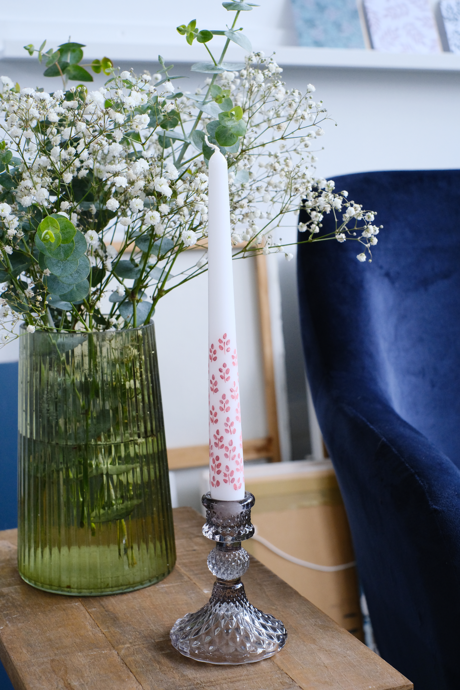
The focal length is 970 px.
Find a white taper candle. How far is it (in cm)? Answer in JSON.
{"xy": [222, 343], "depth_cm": 67.1}
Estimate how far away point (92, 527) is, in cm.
77.6
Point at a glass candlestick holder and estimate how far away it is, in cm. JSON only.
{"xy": [228, 596], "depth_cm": 71.7}
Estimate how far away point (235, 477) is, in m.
0.68
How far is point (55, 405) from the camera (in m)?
0.77
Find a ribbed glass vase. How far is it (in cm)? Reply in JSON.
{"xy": [93, 462], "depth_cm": 77.0}
